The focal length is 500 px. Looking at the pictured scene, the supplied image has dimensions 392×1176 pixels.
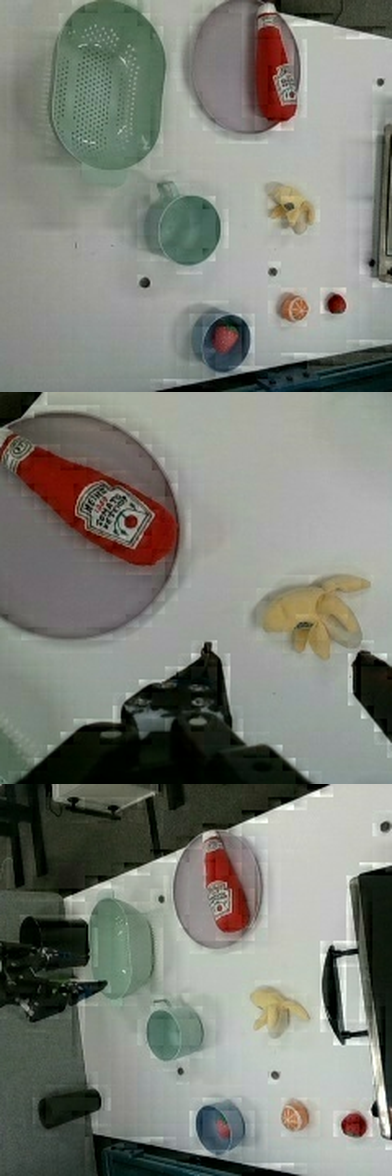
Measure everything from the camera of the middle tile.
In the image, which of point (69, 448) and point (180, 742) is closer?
point (180, 742)

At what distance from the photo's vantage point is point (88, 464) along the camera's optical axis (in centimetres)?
55.1

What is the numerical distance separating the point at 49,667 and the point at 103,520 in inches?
7.28

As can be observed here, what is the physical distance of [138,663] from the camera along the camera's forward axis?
0.567 meters

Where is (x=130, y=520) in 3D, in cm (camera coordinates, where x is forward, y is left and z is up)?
(49.3, 6.5, 6.7)

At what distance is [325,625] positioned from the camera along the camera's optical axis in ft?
1.840

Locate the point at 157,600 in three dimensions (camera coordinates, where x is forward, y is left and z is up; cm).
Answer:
(57.0, 4.3, -1.4)

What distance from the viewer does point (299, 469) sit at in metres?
0.579

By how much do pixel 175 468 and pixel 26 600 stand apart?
0.225m

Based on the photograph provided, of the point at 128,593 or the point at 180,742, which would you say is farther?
the point at 128,593

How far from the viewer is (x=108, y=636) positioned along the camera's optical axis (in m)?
0.567

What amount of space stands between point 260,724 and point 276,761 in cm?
50.0

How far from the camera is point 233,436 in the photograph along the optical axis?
579 millimetres

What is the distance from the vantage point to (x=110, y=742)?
0.101 meters

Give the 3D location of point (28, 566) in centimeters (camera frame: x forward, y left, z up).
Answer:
(56.9, 18.9, 2.5)

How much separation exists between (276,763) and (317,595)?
479 millimetres

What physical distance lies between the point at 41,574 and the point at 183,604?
0.537ft

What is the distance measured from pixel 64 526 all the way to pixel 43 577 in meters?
0.062

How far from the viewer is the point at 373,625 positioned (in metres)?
0.575

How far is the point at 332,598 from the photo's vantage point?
556 mm

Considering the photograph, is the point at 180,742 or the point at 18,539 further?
the point at 18,539
